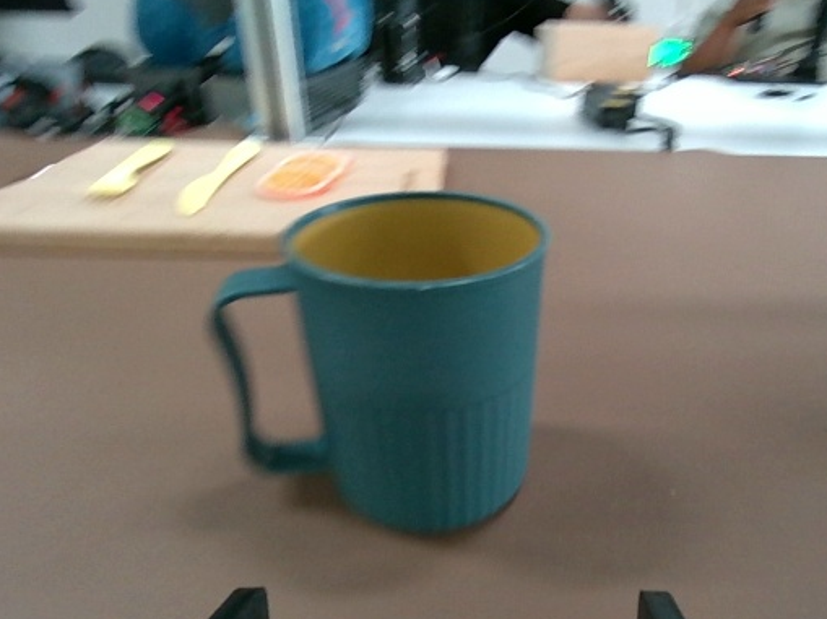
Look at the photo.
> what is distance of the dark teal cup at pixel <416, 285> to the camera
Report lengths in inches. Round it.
Maybe 7 inches.
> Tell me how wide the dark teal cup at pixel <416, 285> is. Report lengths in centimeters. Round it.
Just about 11 centimeters.
